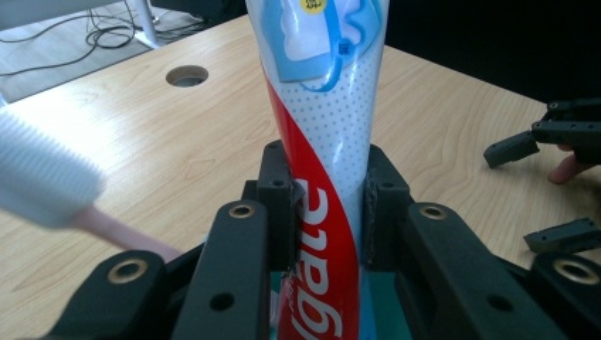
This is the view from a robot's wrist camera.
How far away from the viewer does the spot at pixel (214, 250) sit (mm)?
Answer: I'd say 62 millimetres.
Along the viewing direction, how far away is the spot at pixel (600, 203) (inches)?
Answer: It's 10.6 inches away.
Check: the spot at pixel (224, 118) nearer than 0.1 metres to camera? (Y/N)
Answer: N.
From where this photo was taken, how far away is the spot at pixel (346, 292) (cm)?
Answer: Roughly 9.1 centimetres.
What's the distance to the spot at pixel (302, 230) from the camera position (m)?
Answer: That's 0.089 metres.
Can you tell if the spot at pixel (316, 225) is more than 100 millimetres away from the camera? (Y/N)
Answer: N.
